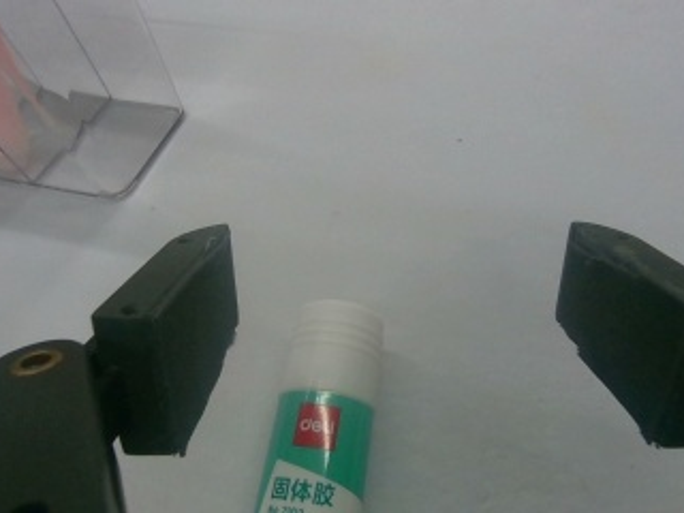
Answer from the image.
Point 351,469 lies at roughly 10.6 cm from the camera.
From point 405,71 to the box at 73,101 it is 14.2 cm.
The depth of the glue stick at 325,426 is 10.9 cm.
